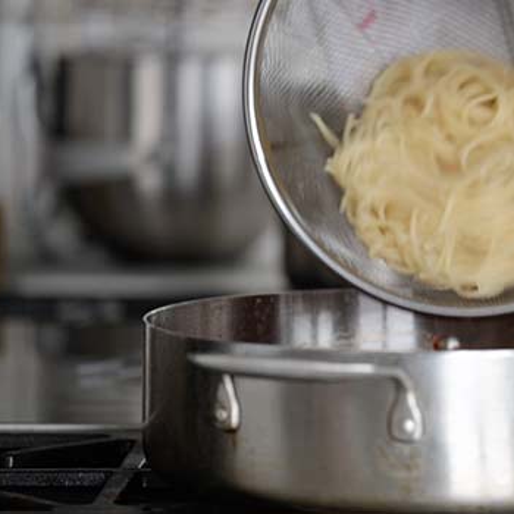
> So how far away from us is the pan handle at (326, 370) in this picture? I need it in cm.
~97.0 centimeters
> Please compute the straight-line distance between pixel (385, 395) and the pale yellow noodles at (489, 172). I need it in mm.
~293 millimeters
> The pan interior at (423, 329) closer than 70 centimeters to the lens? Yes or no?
no
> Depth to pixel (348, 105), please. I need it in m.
~1.282 meters
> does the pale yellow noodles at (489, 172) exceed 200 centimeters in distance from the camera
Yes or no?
no
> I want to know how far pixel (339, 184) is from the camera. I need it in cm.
~127.6 centimeters
